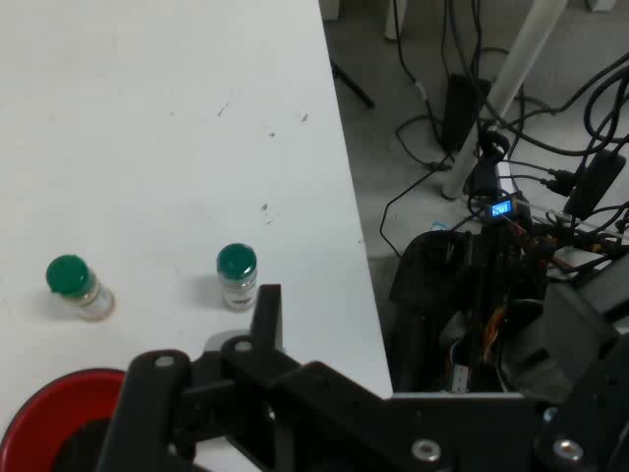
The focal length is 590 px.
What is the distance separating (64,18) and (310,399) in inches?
31.87

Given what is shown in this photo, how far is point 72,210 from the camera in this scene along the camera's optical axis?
0.673 metres

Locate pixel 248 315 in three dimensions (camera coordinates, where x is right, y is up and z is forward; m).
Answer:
(-0.072, -0.085, 0.636)

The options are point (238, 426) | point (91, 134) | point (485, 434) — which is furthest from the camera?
point (91, 134)

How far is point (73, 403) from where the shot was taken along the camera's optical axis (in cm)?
55.9

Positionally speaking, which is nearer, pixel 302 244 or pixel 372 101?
pixel 302 244

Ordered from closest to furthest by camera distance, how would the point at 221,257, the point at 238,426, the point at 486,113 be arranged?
the point at 238,426 < the point at 221,257 < the point at 486,113

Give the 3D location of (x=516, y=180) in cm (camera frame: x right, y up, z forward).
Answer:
(47.9, 13.1, 142.3)

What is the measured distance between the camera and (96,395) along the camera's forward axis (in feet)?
1.851

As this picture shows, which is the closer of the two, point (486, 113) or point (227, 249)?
point (227, 249)

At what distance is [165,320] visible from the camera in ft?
2.068

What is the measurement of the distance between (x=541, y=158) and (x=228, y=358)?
58.85 inches

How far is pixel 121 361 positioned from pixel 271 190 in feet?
0.818

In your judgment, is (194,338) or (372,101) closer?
(194,338)

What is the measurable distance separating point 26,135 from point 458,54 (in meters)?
1.117

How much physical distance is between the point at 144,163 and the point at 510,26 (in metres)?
1.239

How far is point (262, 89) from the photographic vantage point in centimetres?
75.3

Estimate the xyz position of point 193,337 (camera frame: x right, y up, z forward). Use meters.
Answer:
(-0.128, -0.107, 0.624)

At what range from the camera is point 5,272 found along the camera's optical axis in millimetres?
640

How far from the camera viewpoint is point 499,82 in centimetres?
95.0

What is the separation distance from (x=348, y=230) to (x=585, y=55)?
4.179ft

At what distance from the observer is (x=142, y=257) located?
65.6cm

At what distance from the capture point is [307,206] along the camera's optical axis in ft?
2.267
